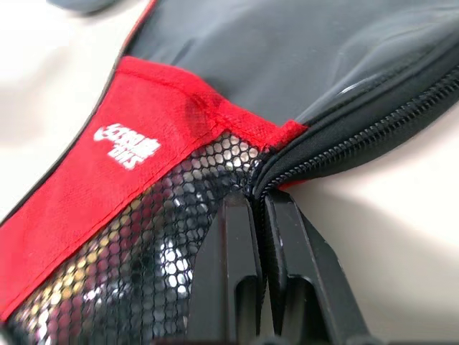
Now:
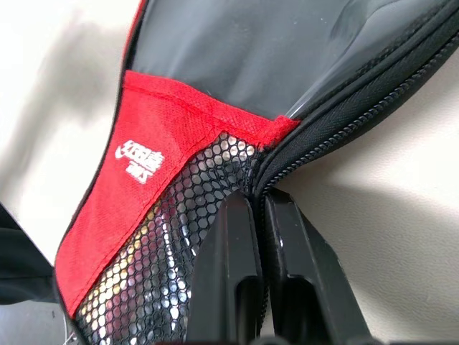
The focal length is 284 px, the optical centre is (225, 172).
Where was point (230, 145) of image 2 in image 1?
moved
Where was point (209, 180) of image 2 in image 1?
moved
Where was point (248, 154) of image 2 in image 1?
moved
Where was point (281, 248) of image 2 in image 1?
on the gripper
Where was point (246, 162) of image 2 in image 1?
moved
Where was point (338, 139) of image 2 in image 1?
on the gripper
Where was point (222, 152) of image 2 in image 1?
moved
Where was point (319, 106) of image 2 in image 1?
on the gripper
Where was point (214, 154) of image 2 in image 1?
moved
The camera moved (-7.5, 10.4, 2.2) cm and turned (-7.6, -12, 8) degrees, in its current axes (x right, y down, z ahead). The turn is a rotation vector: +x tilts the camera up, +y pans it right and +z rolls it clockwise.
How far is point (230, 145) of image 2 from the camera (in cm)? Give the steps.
Same point in image 1: it moved, so can't triangulate
Depth ≈ 10.2 cm
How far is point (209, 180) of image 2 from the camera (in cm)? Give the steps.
Same point in image 1: it moved, so can't triangulate
Depth ≈ 10.4 cm
